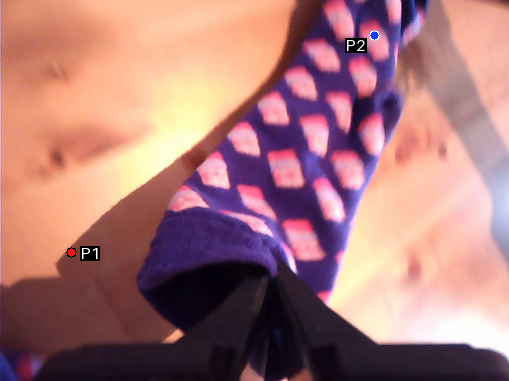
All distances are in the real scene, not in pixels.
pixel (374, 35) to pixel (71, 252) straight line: 21.4 cm
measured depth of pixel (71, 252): 17.2 cm
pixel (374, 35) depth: 22.8 cm
